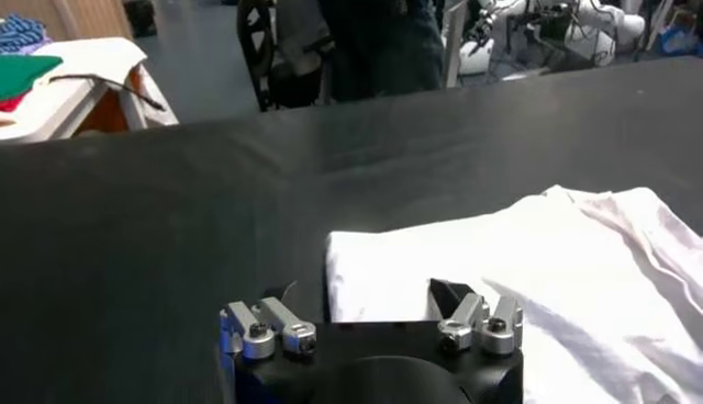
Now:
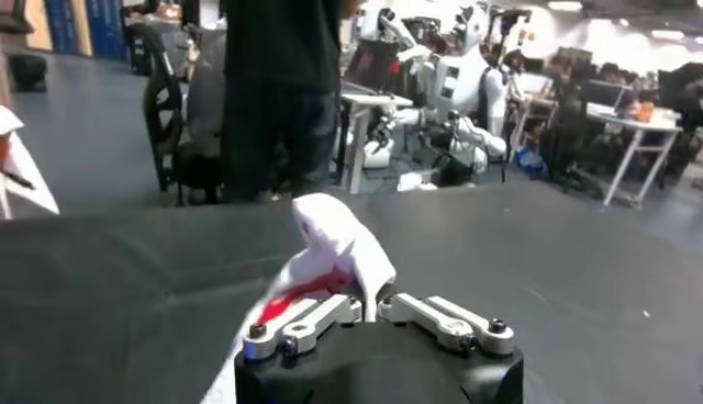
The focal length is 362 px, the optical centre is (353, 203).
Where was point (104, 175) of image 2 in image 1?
[213, 104]
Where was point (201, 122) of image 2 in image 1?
[291, 40]
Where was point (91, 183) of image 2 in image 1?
[204, 113]
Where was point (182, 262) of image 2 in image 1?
[290, 155]
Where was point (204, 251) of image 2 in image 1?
[308, 146]
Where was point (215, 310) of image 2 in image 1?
[323, 192]
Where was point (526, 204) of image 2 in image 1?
[668, 84]
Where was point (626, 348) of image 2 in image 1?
out of view
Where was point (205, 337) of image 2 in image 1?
[317, 214]
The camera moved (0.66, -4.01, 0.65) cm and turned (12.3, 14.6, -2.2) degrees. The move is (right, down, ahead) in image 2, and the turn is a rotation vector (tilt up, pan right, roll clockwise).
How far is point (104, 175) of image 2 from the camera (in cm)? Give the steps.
Match in image 1: (213, 104)
Lens distortion: small
Corrected for the turn = (213, 104) rotated by (-12.3, -14.6, 2.2) degrees = (104, 169)
Disparity in y = 169 - 175 = -6 px, too small to triangulate
Depth by eye ≈ 217.5 cm
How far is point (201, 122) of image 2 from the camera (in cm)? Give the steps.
Match in image 1: (291, 40)
Lens distortion: small
Corrected for the turn = (291, 40) rotated by (-12.3, -14.6, 2.2) degrees = (203, 114)
Disparity in y = 114 - 122 = -8 px, too small to triangulate
Depth by eye ≈ 156.6 cm
